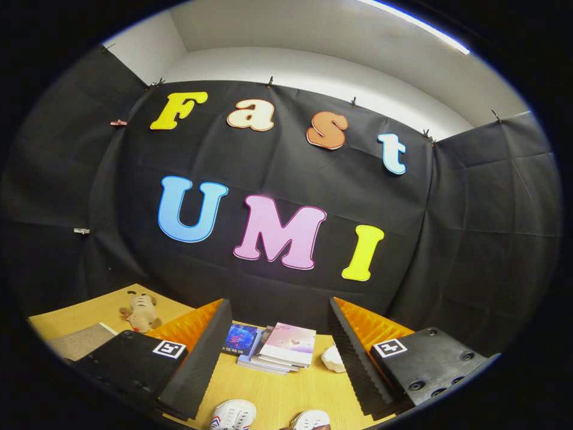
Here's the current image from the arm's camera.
viewer distance to the spot at (320,229) (inches): 33.3
the spot at (226,224) camera distance (inches): 32.2
the spot at (443,288) depth from viewpoint (inches): 27.5
distance from camera to the spot at (390,131) (inches): 36.9
distance camera to the spot at (322,275) (inches): 32.9
more remote of the spot at (150,123) and the spot at (394,115): spot at (394,115)
